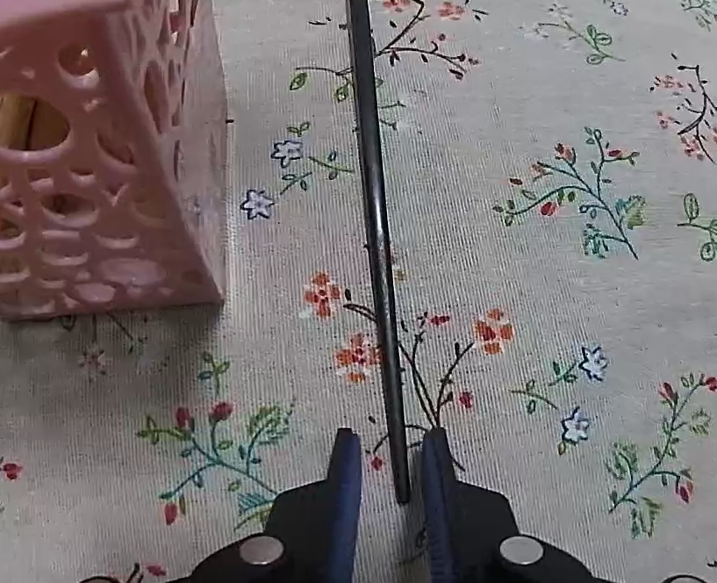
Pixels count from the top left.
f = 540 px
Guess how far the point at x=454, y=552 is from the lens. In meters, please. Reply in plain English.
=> From the lens, the point at x=454, y=552 is about 0.077 m away.
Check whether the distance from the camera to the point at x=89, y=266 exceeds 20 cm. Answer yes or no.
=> no
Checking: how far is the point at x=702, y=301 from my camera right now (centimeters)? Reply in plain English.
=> From where the picture was taken, the point at x=702, y=301 is about 14.3 cm away.
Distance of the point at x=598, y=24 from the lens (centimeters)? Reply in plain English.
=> The point at x=598, y=24 sits 17.7 cm from the camera.
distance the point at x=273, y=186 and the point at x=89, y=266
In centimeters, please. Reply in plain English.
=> The point at x=273, y=186 and the point at x=89, y=266 sit about 5.7 cm from each other.
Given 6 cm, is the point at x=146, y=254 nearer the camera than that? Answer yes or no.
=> no
